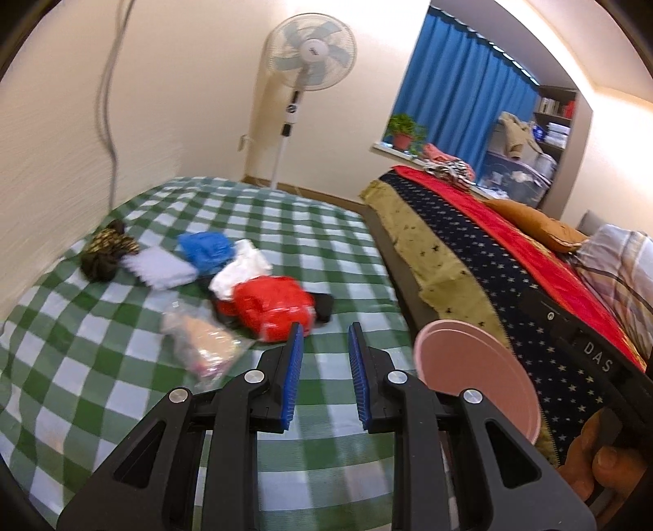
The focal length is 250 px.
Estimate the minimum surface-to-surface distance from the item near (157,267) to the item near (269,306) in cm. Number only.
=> 6
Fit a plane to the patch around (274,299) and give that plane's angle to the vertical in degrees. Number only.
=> 75
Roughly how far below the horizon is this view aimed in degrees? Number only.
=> 32
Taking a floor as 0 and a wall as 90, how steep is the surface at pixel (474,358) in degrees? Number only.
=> 71
